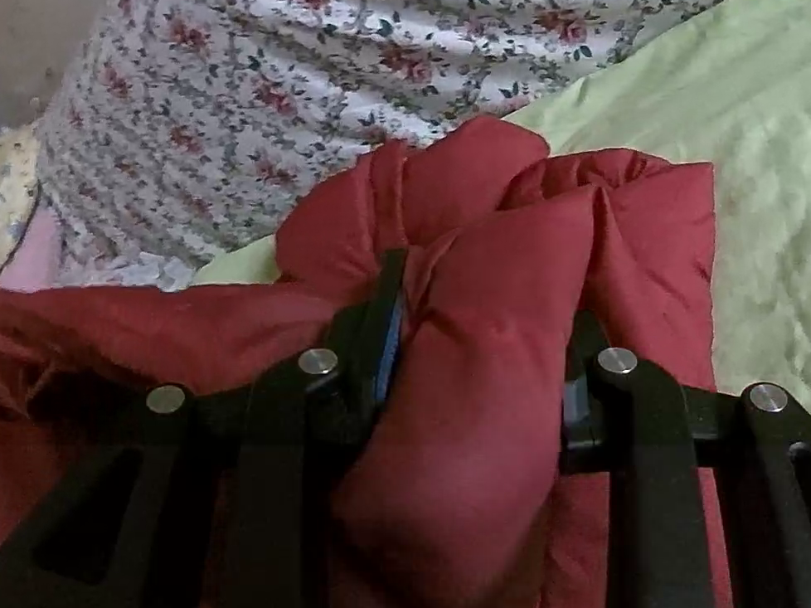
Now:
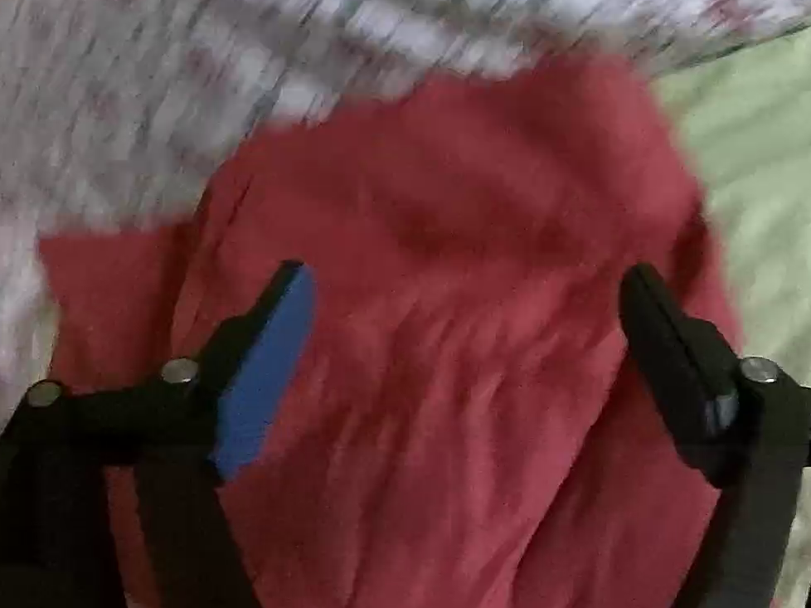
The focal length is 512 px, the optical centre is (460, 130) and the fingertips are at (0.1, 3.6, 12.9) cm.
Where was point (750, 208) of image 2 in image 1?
[749, 130]
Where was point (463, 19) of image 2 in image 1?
[486, 12]
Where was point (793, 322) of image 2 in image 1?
[790, 221]
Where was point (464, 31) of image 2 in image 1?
[489, 22]
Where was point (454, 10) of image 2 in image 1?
[477, 5]
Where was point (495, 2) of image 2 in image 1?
out of view
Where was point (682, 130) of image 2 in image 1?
[690, 73]
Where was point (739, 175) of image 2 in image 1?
[738, 103]
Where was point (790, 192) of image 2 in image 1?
[783, 110]
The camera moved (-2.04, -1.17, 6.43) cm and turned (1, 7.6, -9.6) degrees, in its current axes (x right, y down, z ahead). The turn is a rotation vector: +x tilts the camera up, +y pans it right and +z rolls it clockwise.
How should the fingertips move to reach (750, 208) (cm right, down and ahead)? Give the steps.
Same point in image 1: (749, 130)
Lens distortion: large, but it mostly cancels out here
Corrected for the turn = (749, 130) rotated by (-1, -7.6, 9.6) degrees = (661, 178)
Shift in x = 661 − 750 = -89 px
Pixels from centre = 661 − 460 = 201 px
Depth = (focal length × move right − pixels from centre × move ahead) / shift = (512 × (-2.04) − 201 × 6.43) / (-89) = (-1044.48 − 1292.43) / (-89) = -2336.91 / (-89) = 26.3 cm
Right of the camera ≈ 17.1 cm
Down from the camera ≈ 4.5 cm
Offset = (right, down, depth) − fingertips = (17.1, 4.5, 26.3) − (0.1, 3.6, 12.9) = (17.0, 0.9, 13.4) cm
Between the fingers? no
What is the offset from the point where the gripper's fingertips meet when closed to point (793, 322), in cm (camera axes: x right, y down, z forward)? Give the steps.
Same point in image 1: (790, 221)
Lens distortion: too large to triangulate
Depth ≈ 20.3 cm
Right of the camera ≈ 16.6 cm
Down from the camera ≈ 9.6 cm
Offset = (right, down, depth) − fingertips = (16.6, 9.6, 20.3) − (0.1, 3.6, 12.9) = (16.5, 6.0, 7.4) cm
Between the fingers? no
